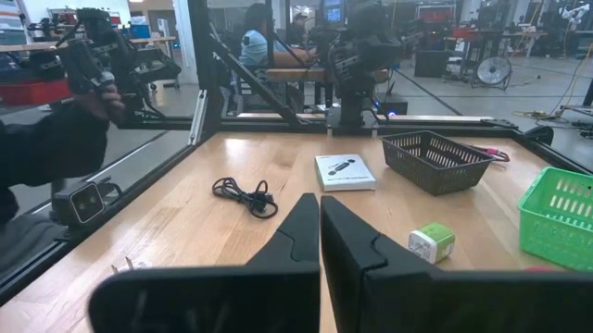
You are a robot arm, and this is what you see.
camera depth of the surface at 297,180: 52.2 cm.
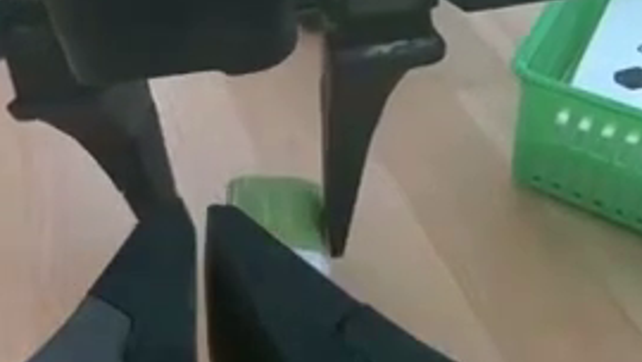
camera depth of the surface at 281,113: 33.7 cm.
